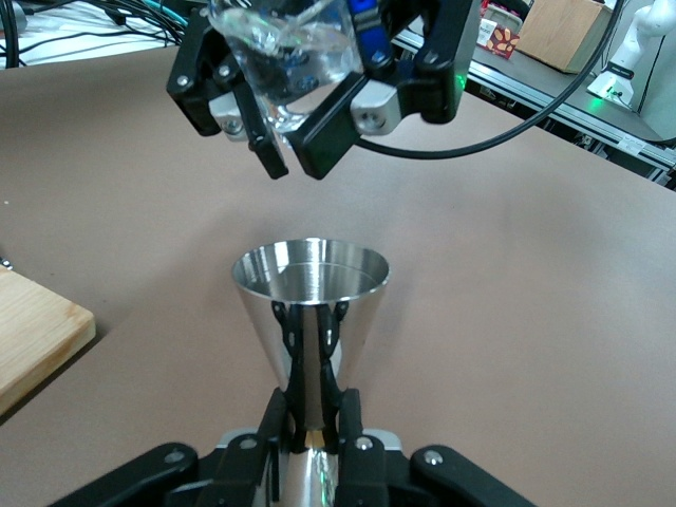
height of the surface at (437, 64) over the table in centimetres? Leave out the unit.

18.6

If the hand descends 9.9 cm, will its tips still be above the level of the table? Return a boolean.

false

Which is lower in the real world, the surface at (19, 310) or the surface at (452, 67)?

surface at (19, 310)

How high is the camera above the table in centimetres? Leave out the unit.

21.5

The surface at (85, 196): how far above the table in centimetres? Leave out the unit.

0.0

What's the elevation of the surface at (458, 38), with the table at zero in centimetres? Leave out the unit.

19.7

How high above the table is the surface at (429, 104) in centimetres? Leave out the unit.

17.0

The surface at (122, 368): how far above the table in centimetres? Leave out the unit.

0.0

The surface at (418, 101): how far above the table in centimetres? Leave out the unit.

16.9

